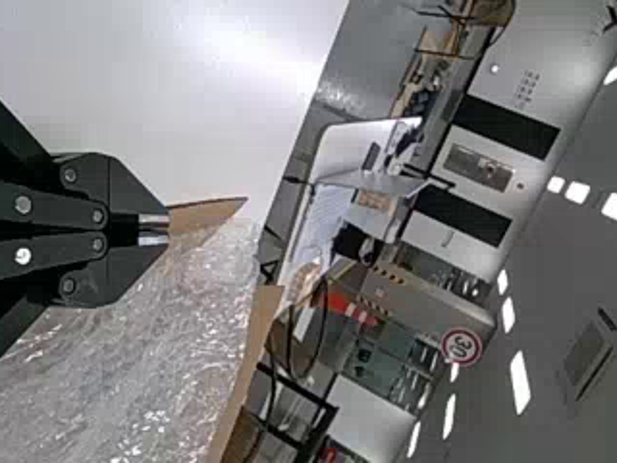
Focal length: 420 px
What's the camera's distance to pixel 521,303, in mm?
about 6676 millimetres
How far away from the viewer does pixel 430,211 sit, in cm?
about 1057.0 centimetres
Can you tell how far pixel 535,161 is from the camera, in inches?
about 366.2 inches
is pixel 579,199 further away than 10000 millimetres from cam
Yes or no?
no
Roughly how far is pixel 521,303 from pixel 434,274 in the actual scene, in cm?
about 406.4 centimetres
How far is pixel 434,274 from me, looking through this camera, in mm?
about 10733 millimetres
